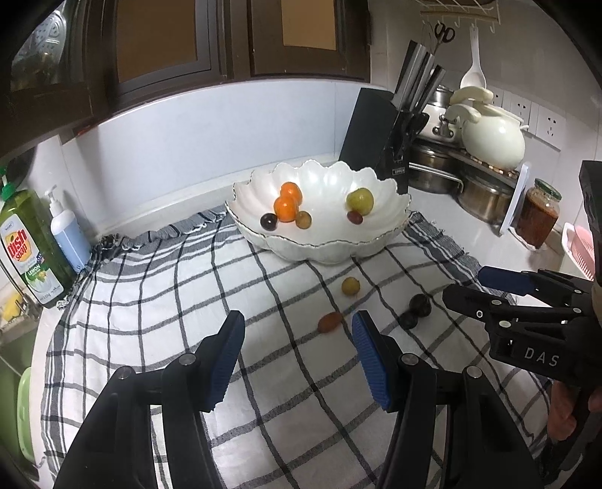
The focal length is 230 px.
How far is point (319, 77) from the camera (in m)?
0.446
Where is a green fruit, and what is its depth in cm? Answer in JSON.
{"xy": [360, 201], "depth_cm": 37.2}
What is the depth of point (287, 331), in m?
0.238
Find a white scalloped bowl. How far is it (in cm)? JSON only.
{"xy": [331, 228], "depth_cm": 37.0}
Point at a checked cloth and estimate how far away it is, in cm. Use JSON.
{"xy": [297, 418], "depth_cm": 16.7}
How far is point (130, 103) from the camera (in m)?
0.325
